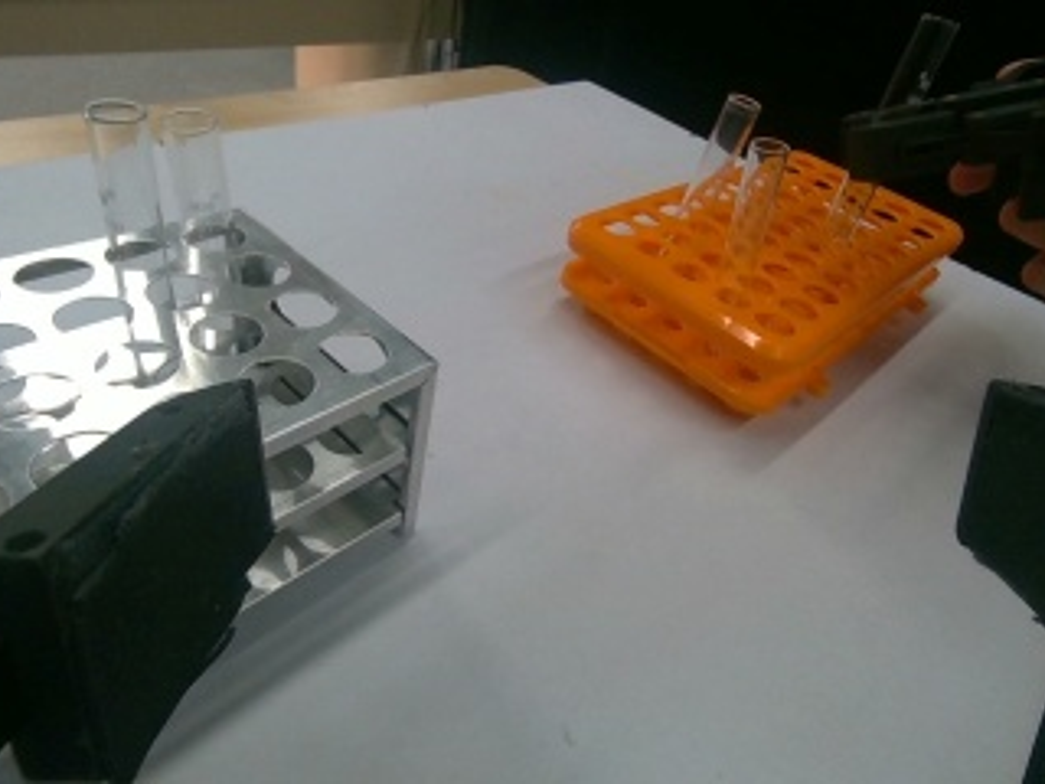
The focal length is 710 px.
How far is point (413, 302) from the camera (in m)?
0.346
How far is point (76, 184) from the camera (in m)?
0.364
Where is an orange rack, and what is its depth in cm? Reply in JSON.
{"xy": [755, 318], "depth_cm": 30.5}
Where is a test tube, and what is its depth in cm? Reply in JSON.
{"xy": [191, 125], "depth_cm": 19.7}
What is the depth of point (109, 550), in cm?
6.2
